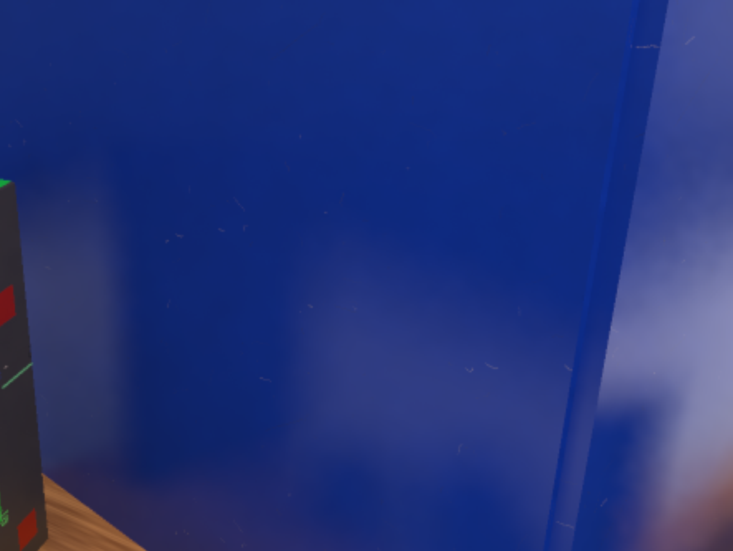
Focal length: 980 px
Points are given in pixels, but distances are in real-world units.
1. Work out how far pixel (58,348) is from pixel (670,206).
Around 28.3 centimetres.
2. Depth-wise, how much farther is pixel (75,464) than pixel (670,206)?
19.4 centimetres.
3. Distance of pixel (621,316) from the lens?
Its depth is about 25.6 centimetres.
